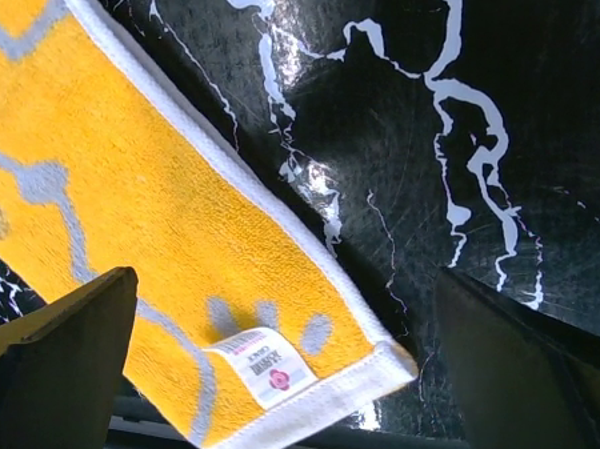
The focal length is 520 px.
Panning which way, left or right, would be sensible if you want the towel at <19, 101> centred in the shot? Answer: Left.
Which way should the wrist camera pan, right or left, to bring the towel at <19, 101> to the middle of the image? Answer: Left.
